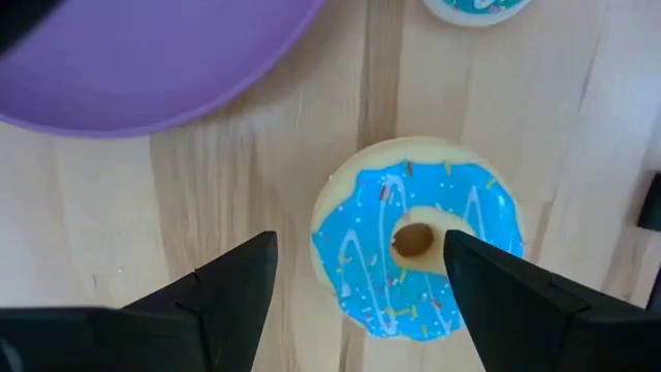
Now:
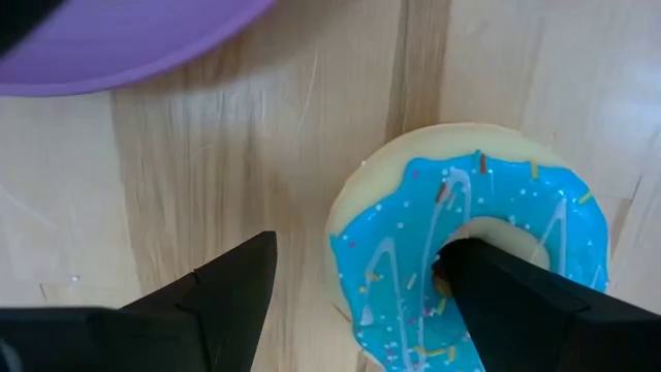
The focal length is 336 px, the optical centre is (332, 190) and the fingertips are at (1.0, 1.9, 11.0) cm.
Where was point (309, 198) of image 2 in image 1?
[298, 203]
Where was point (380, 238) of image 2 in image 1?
[345, 230]
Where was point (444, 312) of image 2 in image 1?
[404, 280]
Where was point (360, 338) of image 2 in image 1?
[344, 307]
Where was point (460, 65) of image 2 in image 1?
[410, 98]
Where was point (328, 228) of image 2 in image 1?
[311, 227]
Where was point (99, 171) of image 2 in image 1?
[139, 188]
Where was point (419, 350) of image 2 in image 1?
[389, 311]
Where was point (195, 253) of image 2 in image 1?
[212, 251]
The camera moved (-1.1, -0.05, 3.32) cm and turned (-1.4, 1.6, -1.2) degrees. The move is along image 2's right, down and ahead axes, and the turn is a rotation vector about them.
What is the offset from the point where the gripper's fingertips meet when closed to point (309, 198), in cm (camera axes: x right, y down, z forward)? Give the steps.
Match in image 1: (298, 203)
Lens distortion: small
Without the rotation = (298, 203) rotated by (1.4, -1.6, 1.2) degrees = (288, 194)
Parallax in x = 288 − 309 = -21 px
Pixels from centre = 288 − 332 = -44 px
Depth = (focal length × move right − pixels from centre × move ahead) ÷ parallax = (336 × (-1.1) − (-44) × 3.32) ÷ (-21) = (-369.6 − (-146.08)) ÷ (-21) = -223.52 ÷ (-21) = 10.6 cm
Right of the camera = (x − centre x) × depth ÷ focal length = (309 − 332) × 10.6 ÷ 336 = -0.7 cm
Down from the camera = (y − centre y) × depth ÷ focal length = (198 − 190) × 10.6 ÷ 336 = 0.3 cm
From the fingertips = (right, down, depth) − fingertips = (-0.7, 0.3, 10.6) − (1.0, 1.9, 11.0) = (-1.7, -1.6, -0.4) cm
Between the fingers? maybe
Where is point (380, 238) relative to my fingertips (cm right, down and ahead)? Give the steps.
Match in image 1: (345, 230)
Lens distortion: small
Without the rotation = (345, 230) rotated by (1.4, -1.6, 1.2) degrees = (335, 222)
Parallax in x = 335 − 380 = -45 px
Pixels from centre = 335 − 332 = 3 px
Depth = (focal length × move right − pixels from centre × move ahead) ÷ parallax = (336 × (-1.1) − 3 × 3.32) ÷ (-45) = (-369.6 − 9.96) ÷ (-45) = -379.56 ÷ (-45) = 8.4 cm
Right of the camera = (x − centre x) × depth ÷ focal length = (380 − 332) × 8.4 ÷ 336 = 1.2 cm
Down from the camera = (y − centre y) × depth ÷ focal length = (238 − 190) × 8.4 ÷ 336 = 1.2 cm
From the fingertips = (right, down, depth) − fingertips = (1.2, 1.2, 8.4) − (1.0, 1.9, 11.0) = (0.2, -0.7, -2.6) cm
Between the fingers? maybe
